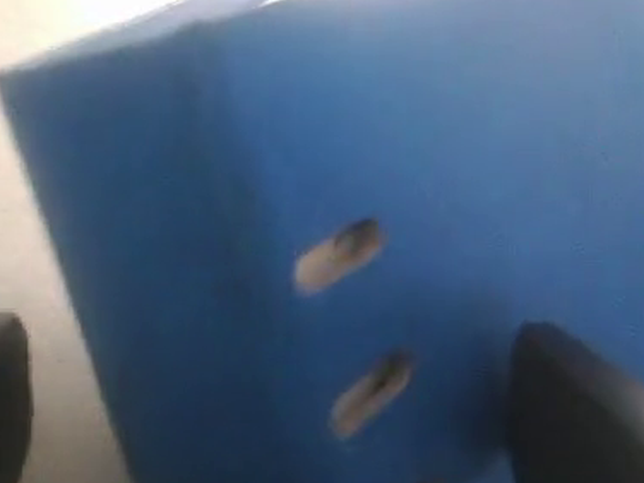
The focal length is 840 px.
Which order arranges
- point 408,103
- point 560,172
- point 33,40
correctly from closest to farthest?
point 408,103, point 560,172, point 33,40

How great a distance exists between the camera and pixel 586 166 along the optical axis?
14.3cm

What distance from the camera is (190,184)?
9.2 centimetres

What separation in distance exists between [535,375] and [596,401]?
0.02m

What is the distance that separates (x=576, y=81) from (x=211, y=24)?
0.245 ft

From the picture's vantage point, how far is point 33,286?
0.18 metres

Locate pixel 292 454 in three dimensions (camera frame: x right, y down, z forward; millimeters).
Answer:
(-4, 25, 102)

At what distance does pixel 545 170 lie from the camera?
133mm

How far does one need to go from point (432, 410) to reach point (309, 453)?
22mm

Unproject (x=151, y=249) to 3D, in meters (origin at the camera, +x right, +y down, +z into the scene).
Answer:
(-0.020, 0.001, 0.099)

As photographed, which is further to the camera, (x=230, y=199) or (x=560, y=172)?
(x=560, y=172)

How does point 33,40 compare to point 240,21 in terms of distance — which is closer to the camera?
point 240,21

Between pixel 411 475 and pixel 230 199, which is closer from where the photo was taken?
pixel 230 199

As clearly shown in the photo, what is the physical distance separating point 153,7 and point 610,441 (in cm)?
21.9

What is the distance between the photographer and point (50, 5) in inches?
8.93

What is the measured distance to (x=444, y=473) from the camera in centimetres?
11.9

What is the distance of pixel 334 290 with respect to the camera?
10.1cm

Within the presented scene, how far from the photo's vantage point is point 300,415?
0.10 metres

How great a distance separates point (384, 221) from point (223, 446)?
34 mm

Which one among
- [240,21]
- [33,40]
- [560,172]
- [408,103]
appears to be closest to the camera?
[240,21]

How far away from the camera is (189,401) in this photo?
0.11m

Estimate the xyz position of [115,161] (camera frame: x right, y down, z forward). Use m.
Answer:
(-0.024, -0.009, 0.096)

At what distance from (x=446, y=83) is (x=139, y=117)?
43 mm
